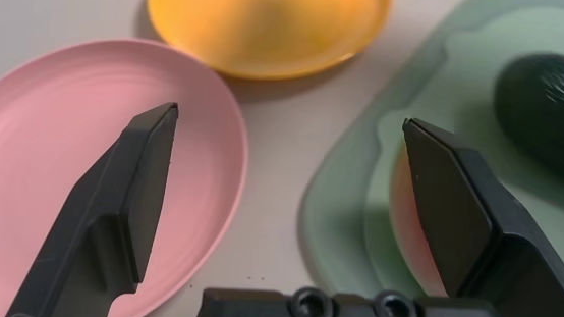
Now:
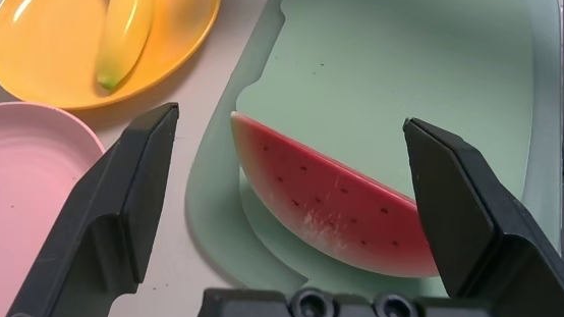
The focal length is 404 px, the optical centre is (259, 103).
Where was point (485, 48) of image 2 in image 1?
out of view
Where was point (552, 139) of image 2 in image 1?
out of view
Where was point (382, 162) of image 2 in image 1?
hidden
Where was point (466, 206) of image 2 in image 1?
on the gripper
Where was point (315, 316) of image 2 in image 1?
on the gripper
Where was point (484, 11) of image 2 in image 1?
out of view
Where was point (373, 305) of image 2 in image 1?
on the gripper
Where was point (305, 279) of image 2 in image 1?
out of view
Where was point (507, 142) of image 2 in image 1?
out of view
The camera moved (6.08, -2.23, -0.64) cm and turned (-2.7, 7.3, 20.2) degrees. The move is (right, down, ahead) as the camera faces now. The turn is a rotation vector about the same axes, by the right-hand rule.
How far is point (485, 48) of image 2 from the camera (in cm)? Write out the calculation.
In image 1: out of view, so can't triangulate
Depth by eye ~ 28.5 cm
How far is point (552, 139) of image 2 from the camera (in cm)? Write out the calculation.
In image 1: out of view, so can't triangulate
Depth by eye ~ 24.3 cm
